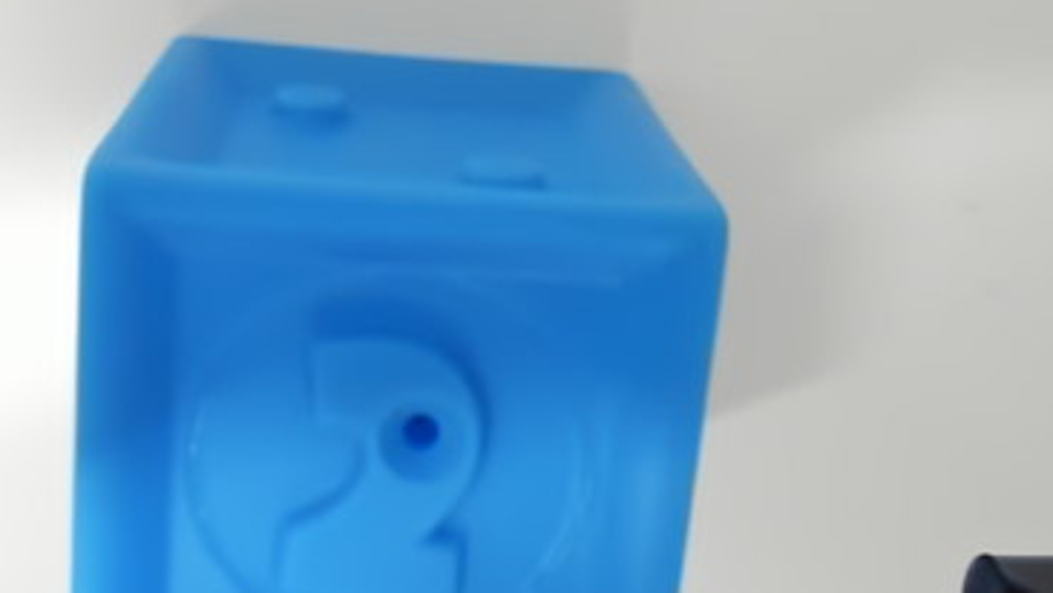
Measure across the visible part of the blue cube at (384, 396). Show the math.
True size ≈ 5.2 cm
Edges: (81, 376), (699, 417)
Size in the image = √((699 - 81)² + (417 - 376)²) = 619 px
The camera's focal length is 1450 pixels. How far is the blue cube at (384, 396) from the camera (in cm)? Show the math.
Depth = focal length × true size / size in the image = 1450 × 5.2 / 619 = 12.2 cm
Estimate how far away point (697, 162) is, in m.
0.170
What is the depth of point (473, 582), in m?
0.133
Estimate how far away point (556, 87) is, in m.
0.160
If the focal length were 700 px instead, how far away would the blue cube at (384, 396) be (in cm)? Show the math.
Depth = focal length × true size / size in the image = 700 × 5.2 / 619 = 5.9 cm
